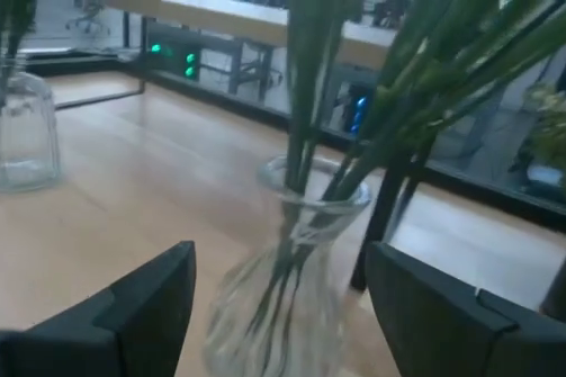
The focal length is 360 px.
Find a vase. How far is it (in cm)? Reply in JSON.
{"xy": [5, 96], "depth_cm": 25.7}
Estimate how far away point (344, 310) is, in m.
0.22
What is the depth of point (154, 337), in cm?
7.1
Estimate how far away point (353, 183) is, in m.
0.11
